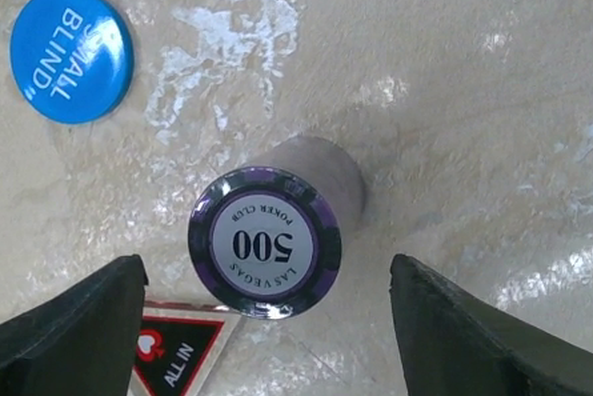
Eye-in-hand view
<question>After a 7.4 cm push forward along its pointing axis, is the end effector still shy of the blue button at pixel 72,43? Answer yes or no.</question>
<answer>yes</answer>
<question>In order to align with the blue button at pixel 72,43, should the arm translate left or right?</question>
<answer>left</answer>
